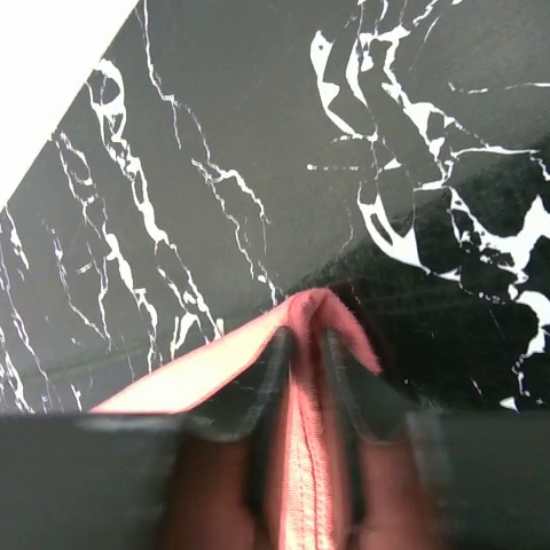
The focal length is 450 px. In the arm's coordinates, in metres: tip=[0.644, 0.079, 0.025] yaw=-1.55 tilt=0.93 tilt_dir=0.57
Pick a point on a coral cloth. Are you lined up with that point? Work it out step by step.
Coral cloth: pixel (308, 515)
Spot straight below the gripper: (306, 338)
Offset right in the image ≈ 0.004 m
Offset up in the image ≈ -0.059 m
Image right, in the arm's axes = (cos(yaw), sin(yaw)) = (cos(-1.55), sin(-1.55)) = (0.021, -1.000)
Image up, in the arm's axes = (-sin(yaw), cos(yaw)) = (1.000, 0.021)
Move = offset right × image right + offset up × image up = 0.004 × (0.021, -1.000) + (-0.059) × (1.000, 0.021) = (-0.059, -0.005) m
Goal = tip + move = (0.644, 0.079) + (-0.059, -0.005) = (0.585, 0.074) m
Distance to move = √((-0.059)² + (-0.005)²) = 0.059 m
Lined up (within 0.02 m)? 0.059 ≥ 0.02, so no
